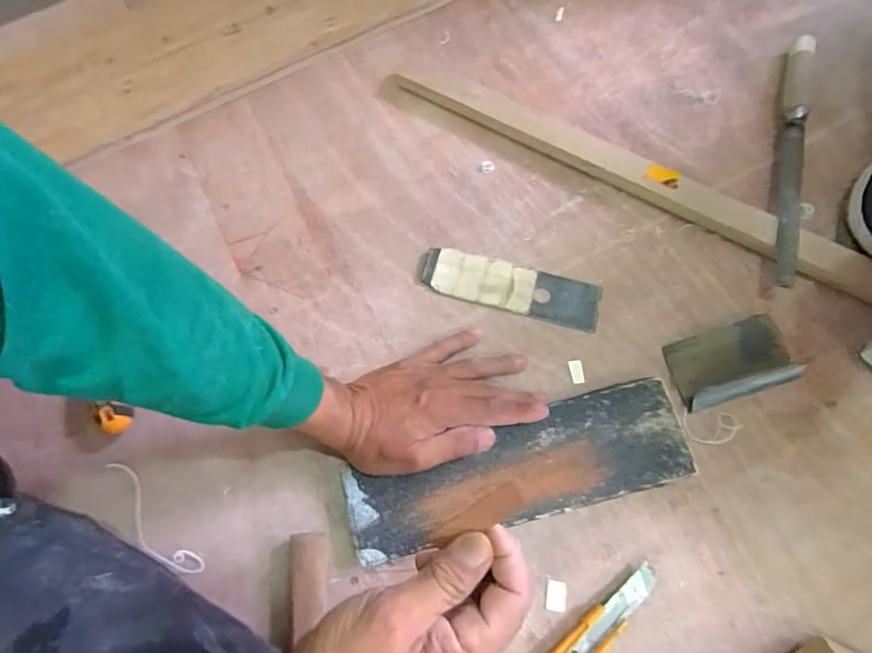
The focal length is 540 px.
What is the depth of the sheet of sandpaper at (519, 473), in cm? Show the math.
Edges: (349, 517), (680, 424)
Physical size ~ 29.6 cm
Size in pixels = sqrt((680 - 349)**2 + (517 - 424)**2) = 344 px
Depth = focal length * physical size / size in pixels = 540 * 29.6 / 344 = 46.5 cm
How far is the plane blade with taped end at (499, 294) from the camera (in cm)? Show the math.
Edges: (418, 264), (599, 311)
Physical size ~ 18.4 cm
Size in pixels = sqrt((599 - 418)**2 + (311 - 264)**2) = 187 px
Depth = focal length * physical size / size in pixels = 540 * 18.4 / 187 = 53.1 cm
